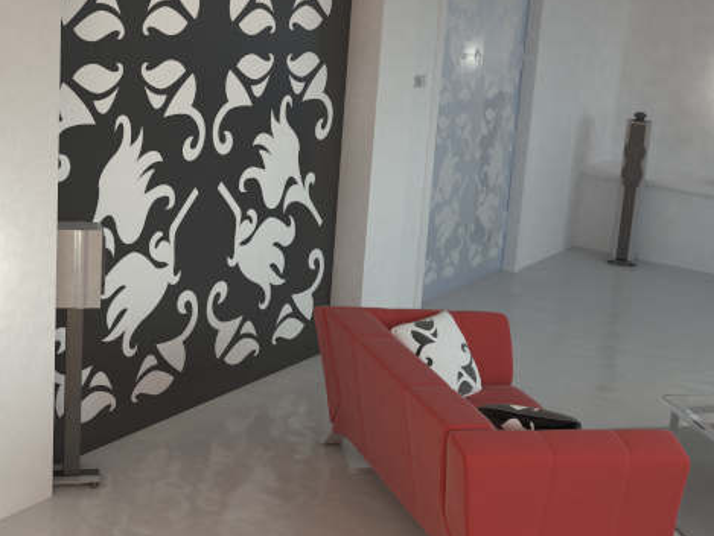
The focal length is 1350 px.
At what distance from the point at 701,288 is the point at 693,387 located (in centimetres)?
237

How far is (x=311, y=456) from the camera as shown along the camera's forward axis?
625 cm

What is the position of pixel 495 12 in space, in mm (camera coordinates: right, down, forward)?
(929, -1708, 9004)

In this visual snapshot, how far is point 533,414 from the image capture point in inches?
195

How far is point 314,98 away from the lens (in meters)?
7.15

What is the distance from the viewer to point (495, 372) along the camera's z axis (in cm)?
622

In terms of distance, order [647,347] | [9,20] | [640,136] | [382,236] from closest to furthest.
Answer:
[9,20] < [382,236] < [647,347] < [640,136]

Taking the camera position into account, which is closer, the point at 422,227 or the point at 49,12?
the point at 49,12

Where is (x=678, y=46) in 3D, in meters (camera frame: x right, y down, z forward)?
(2.59, -1.79, 10.72)

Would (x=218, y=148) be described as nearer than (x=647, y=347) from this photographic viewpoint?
Yes

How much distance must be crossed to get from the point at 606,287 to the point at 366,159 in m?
2.93

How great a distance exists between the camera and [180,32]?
6.11m

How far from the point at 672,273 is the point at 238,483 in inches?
207

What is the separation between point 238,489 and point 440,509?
124cm

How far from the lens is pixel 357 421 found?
581 cm

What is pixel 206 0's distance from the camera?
6221 mm

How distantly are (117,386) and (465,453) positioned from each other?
2.21 meters

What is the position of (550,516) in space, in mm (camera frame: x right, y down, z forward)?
(686, 883, 4749)

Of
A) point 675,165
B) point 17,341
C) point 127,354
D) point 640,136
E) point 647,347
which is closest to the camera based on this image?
point 17,341

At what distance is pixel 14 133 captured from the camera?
16.7 feet

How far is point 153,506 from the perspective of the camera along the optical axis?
5632 millimetres

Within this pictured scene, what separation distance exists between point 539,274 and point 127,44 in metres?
4.75
